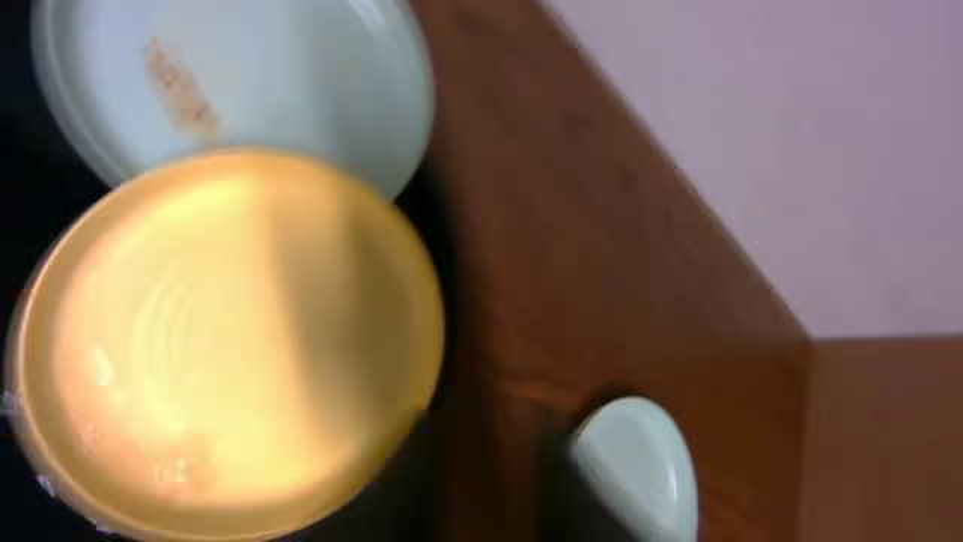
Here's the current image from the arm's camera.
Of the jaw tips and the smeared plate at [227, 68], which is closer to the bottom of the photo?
the jaw tips
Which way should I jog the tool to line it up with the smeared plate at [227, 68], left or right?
left
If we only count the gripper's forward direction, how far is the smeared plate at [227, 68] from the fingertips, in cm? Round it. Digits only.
21
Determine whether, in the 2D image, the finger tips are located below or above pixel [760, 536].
above
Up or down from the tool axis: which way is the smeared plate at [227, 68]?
up
